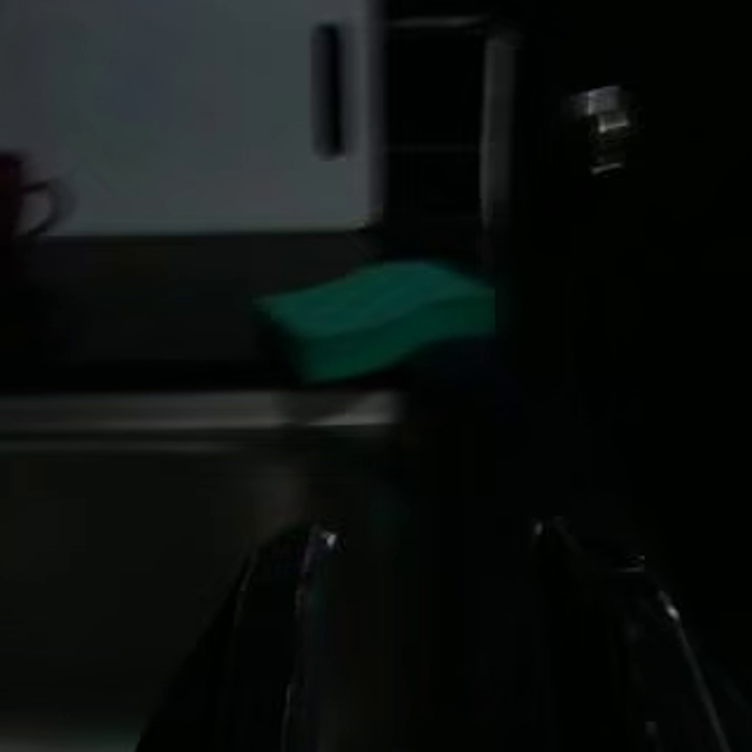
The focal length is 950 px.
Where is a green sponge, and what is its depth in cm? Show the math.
Position in the image: (353, 325)
Edge pixels: (289, 343), (484, 285)
Span in pixels = √((484 − 289)² + (343 − 285)²) = 203 px
True span ≈ 9.9 cm
Depth = focal length × true span ÷ span in pixels = 950 × 9.9 ÷ 203 = 46.3 cm
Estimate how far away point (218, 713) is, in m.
0.077
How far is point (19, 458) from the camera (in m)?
0.457
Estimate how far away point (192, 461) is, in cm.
45.1
